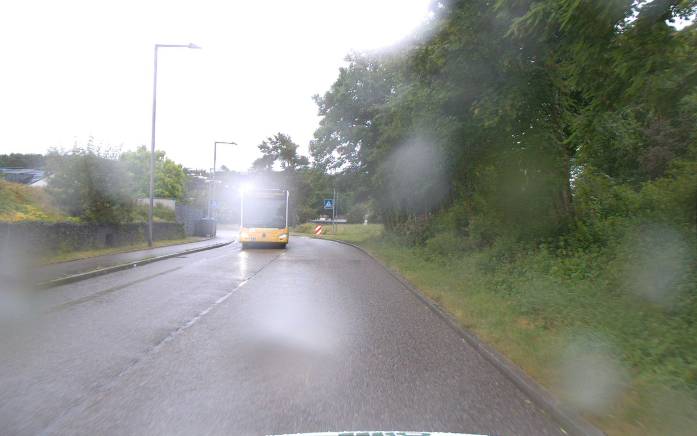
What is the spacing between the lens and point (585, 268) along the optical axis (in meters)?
10.5

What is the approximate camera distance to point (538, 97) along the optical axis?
1272 centimetres

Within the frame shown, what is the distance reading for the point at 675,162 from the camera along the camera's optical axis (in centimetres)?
1188

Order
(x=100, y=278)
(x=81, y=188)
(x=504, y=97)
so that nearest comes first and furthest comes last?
(x=504, y=97)
(x=100, y=278)
(x=81, y=188)

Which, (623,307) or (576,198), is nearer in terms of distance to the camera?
(623,307)

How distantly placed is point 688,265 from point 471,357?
13.2ft

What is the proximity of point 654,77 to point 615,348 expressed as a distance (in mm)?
4153

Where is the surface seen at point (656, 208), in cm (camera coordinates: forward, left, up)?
(1389, -716, 13)

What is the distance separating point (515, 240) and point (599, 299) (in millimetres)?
6789

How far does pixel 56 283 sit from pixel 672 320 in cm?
1157

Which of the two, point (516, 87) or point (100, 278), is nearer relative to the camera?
point (516, 87)

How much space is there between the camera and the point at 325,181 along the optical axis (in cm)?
3902

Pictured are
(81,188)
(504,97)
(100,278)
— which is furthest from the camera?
(81,188)

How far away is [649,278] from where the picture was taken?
881 cm

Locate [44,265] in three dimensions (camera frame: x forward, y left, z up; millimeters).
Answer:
(15093, 7964, -1250)

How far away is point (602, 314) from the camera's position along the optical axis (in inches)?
278

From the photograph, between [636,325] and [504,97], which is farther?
[504,97]

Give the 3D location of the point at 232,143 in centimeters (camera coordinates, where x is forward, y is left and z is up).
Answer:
(5389, 1119, 621)

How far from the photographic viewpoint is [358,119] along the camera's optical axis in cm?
3929

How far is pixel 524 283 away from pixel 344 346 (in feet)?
14.1

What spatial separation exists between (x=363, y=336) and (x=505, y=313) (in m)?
2.34

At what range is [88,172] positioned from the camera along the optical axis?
854 inches

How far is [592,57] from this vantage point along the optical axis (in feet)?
31.3
